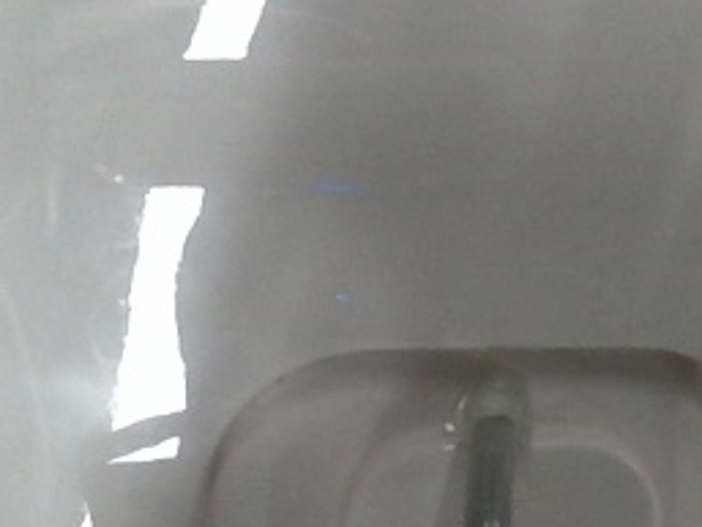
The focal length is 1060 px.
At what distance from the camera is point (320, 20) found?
177 millimetres

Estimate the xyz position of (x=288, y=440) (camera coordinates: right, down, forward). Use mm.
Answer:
(-11, 31, 191)

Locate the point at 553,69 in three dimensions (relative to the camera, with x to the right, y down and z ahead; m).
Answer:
(0.034, -0.033, 0.180)

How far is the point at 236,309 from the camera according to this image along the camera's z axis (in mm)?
187

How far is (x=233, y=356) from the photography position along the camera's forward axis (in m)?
0.188

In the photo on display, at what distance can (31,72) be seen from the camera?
17.7 centimetres

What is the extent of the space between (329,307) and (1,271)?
0.052m

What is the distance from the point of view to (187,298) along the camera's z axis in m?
0.185

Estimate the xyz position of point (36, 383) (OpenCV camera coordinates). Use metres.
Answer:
(-0.050, 0.020, 0.185)

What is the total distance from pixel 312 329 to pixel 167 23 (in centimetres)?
5.4

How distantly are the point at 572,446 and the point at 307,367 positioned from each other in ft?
0.172

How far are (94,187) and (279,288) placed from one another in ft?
0.109

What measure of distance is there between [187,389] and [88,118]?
4.7 centimetres

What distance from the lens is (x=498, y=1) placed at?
17.7 centimetres

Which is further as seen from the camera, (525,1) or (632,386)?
(632,386)

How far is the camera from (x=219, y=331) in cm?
18.7

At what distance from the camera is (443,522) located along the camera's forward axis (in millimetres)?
192

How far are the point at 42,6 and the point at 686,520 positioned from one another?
5.74 inches

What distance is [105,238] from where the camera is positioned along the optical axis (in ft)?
0.600
